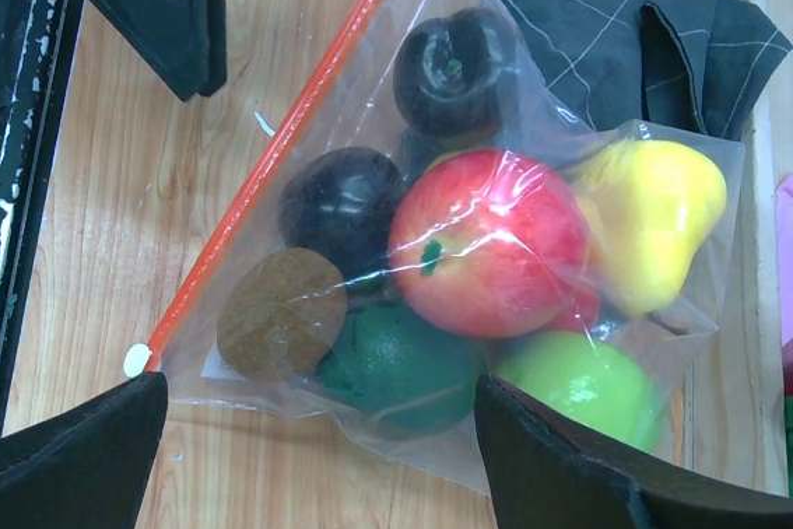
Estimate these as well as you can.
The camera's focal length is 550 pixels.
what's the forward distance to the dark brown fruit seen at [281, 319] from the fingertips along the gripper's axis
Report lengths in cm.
6.6 cm
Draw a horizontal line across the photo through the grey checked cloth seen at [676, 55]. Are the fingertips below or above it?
below
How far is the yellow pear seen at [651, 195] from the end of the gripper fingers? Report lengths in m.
0.202 m
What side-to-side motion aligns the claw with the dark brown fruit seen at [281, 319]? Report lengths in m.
0.019 m left
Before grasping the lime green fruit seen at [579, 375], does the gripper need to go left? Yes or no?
no
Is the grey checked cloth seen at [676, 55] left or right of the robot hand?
right
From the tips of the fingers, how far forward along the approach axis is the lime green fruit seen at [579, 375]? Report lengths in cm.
5.0 cm
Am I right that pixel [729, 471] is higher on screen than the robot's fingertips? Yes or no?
no
